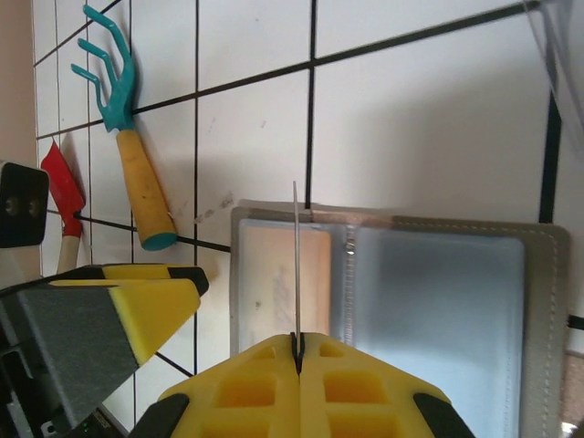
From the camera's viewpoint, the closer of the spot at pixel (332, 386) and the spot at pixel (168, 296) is the spot at pixel (332, 386).
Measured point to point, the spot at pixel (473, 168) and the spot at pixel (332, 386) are 9.6 centimeters apart.
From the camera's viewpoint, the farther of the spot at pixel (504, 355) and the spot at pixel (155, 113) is the spot at pixel (155, 113).
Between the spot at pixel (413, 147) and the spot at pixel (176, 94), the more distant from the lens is the spot at pixel (176, 94).
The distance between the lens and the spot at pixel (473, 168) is 12.9 centimeters.
